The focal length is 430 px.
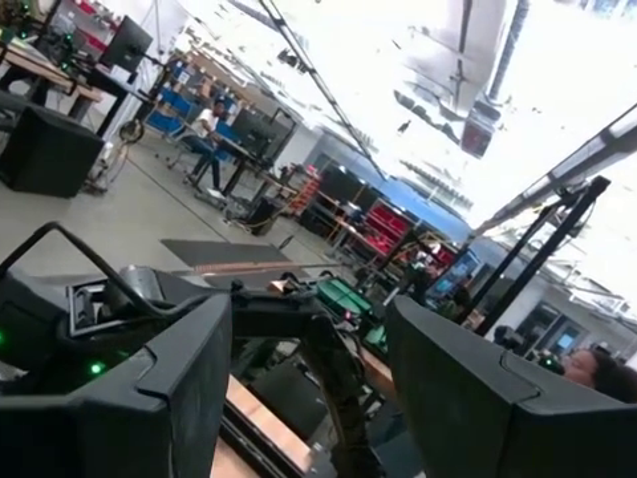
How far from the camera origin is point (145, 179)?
501.6 cm

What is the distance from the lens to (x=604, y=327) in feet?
15.854

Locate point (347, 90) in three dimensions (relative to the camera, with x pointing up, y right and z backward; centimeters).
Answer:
(187.8, 34.7, -551.5)

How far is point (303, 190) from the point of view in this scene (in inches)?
225.57

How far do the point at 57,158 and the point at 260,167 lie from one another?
295.6cm

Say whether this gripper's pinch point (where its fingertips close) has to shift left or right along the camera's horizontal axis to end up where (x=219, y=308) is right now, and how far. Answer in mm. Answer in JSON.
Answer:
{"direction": "left", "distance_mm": 22}

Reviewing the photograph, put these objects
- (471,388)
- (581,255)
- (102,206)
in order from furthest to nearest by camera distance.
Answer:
(581,255) → (102,206) → (471,388)

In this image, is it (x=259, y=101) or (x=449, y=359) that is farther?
(x=259, y=101)

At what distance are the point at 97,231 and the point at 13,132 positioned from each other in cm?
90.2

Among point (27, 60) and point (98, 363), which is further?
point (27, 60)

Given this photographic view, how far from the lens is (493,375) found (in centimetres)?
6.8

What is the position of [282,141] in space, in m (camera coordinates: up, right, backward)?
(1.285, -0.494, -5.658)

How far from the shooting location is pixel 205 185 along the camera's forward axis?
579.4 cm

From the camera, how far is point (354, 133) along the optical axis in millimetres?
5509

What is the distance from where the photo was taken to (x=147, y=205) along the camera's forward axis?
434.4 centimetres

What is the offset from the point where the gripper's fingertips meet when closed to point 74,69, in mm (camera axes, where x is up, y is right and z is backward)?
(1450, -2055, -3328)

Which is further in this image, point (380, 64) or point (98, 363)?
point (380, 64)

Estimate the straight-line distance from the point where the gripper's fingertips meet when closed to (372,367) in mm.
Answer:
1612

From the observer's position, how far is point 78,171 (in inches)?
127.74

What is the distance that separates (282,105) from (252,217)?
4.987ft

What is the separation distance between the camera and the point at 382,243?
557.1cm

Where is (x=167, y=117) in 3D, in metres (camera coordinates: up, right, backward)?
(1.620, -2.014, -5.571)

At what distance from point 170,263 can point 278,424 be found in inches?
110.42

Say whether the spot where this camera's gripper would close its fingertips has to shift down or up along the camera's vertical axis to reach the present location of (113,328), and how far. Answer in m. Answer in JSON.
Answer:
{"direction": "down", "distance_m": 0.055}

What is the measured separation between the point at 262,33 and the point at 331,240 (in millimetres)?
2799

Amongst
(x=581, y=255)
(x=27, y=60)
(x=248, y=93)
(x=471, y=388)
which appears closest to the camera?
(x=471, y=388)

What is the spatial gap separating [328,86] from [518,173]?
2467 mm
